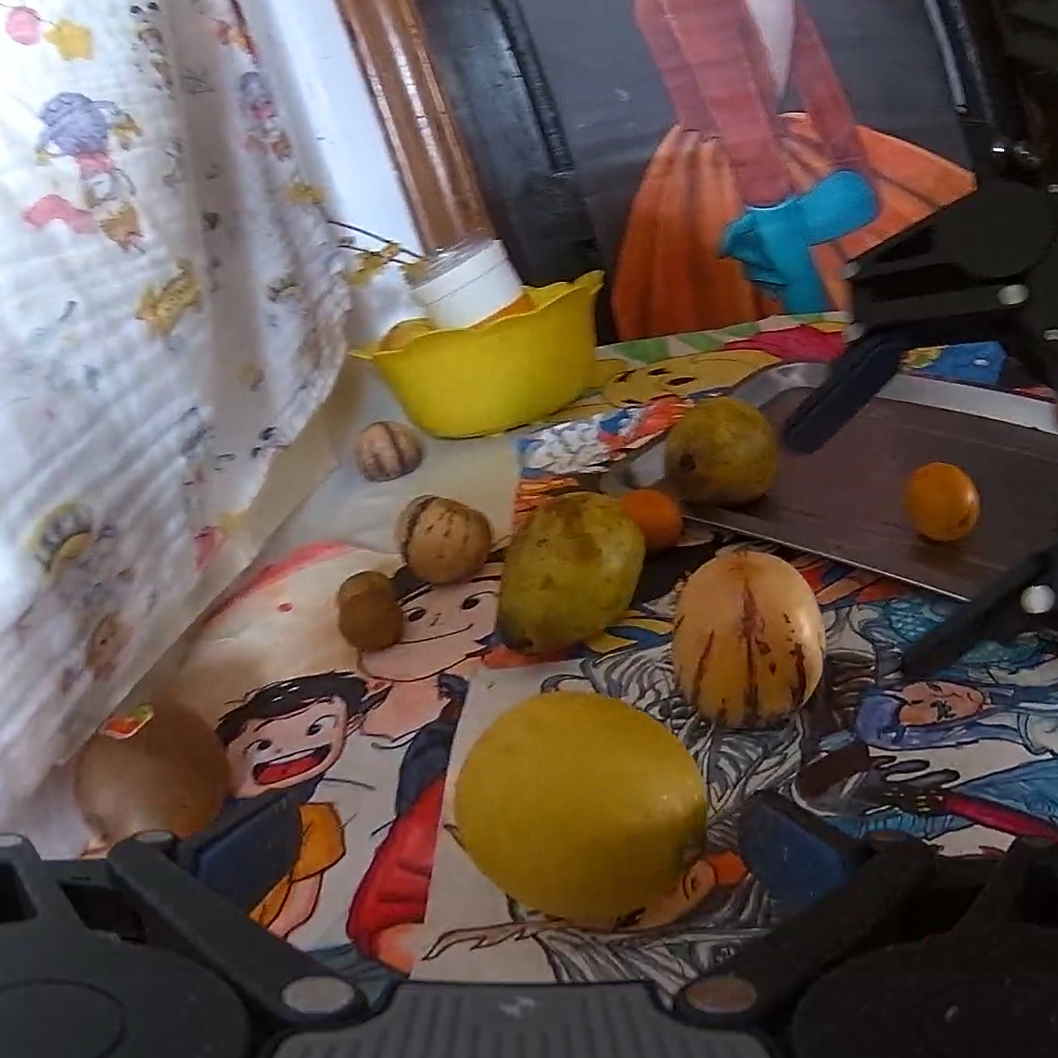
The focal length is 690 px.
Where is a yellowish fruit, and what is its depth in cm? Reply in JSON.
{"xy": [748, 623], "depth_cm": 18.3}
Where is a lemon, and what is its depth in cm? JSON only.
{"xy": [579, 807], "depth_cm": 14.1}
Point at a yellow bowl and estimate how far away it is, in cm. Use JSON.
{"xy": [496, 376], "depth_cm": 49.3}
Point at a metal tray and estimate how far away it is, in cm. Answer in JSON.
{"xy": [831, 502], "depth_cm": 30.2}
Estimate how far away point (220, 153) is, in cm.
35.1
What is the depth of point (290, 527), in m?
0.433
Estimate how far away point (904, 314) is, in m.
0.180
